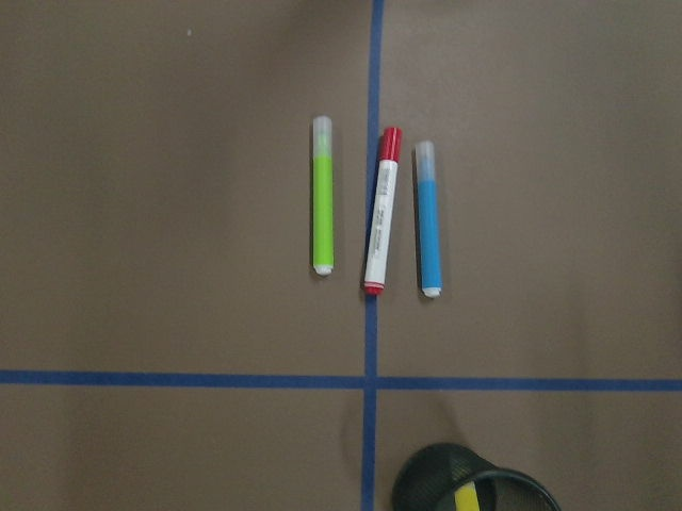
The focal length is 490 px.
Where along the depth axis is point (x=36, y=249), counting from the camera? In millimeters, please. Around 373 mm.
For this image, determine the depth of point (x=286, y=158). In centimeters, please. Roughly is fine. About 41 cm from the camera.
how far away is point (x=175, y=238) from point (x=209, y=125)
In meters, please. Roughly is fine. Roughly 0.10 m.
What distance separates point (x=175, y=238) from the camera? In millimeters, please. 390 mm from the camera.
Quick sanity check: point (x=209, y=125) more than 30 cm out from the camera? Yes
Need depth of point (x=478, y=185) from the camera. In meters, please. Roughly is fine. Looks like 0.43 m.
